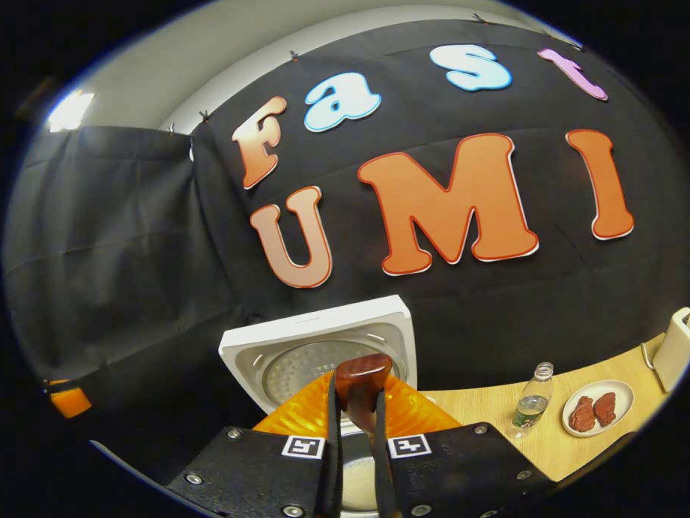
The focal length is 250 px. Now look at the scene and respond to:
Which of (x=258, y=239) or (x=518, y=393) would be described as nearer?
(x=518, y=393)

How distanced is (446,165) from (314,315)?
1.428ft

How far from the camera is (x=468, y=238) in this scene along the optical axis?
18.16 inches

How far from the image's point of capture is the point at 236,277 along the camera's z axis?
87.1 cm

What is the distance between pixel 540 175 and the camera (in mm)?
356

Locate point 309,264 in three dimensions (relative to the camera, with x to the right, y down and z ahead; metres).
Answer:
(-0.103, 0.019, 0.684)

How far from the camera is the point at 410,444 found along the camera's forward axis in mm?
58

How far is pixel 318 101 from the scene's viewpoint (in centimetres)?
55.7

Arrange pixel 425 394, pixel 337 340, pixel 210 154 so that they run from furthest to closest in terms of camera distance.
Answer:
pixel 210 154
pixel 425 394
pixel 337 340

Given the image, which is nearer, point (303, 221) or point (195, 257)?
point (303, 221)

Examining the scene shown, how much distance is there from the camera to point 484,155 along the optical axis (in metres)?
0.40

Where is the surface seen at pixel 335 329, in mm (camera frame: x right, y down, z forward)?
(-10, 82, 237)

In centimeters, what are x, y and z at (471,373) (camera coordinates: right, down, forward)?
(33.6, 34.7, 50.8)

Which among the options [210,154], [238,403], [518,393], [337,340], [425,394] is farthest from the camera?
[210,154]

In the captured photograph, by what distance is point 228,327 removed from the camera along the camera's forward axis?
0.79 meters

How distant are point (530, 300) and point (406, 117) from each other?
56.4cm

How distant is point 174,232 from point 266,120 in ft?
1.84

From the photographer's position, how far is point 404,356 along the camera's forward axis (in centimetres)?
25.7

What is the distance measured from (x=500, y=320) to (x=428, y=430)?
1.687 ft

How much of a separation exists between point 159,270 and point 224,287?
0.28m

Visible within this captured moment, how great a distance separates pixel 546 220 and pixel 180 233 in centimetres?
112.1

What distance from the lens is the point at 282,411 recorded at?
89 millimetres

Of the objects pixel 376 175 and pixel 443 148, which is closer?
pixel 443 148
